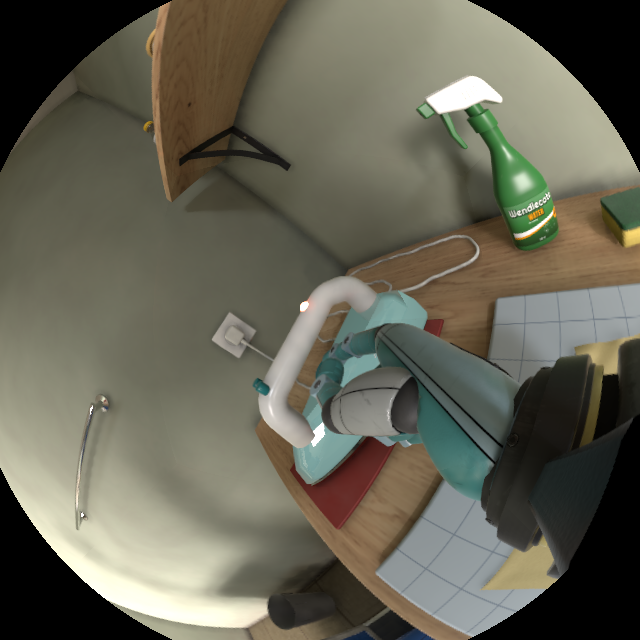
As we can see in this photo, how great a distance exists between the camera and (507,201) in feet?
0.485

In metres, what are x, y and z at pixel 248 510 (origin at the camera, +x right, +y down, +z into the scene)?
(-0.231, 0.614, 0.461)

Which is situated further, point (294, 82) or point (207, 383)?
point (207, 383)

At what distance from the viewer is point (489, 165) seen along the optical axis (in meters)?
0.187

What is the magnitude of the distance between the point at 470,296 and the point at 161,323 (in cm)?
61.0

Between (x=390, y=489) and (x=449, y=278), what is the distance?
300 mm

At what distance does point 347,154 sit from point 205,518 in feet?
3.384

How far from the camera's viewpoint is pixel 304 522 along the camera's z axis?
545 mm

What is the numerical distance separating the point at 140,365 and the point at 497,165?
2.405 ft

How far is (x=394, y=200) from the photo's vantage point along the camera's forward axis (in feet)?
1.179

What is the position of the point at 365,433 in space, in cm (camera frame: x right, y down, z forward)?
(2.3, 5.6, 9.4)

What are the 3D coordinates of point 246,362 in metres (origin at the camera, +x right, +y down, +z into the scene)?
(-0.187, 0.108, 0.511)

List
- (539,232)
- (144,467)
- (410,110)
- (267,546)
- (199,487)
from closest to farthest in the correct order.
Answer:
(539,232)
(410,110)
(144,467)
(199,487)
(267,546)

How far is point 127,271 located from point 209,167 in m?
0.339

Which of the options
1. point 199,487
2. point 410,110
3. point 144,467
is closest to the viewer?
point 410,110

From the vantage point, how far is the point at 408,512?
132mm

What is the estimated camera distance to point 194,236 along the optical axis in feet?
1.486

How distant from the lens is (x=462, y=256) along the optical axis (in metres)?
0.283

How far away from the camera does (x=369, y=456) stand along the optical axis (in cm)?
21.0

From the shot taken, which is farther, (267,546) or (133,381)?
(267,546)

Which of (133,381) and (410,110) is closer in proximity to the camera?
(410,110)

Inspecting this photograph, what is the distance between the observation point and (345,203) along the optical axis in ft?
1.414

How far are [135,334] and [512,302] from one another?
0.688 m
